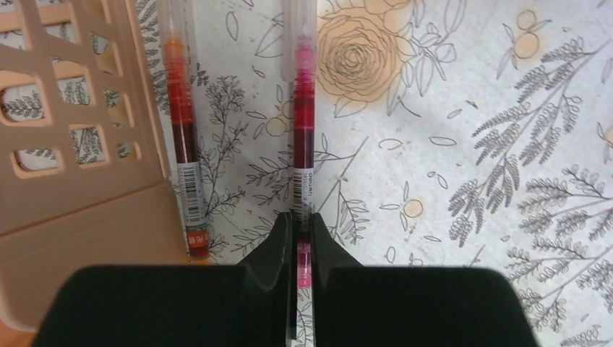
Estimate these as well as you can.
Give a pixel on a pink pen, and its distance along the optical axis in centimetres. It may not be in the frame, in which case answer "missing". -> (302, 130), 13.7 cm
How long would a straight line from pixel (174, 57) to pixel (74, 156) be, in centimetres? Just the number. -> 6.3
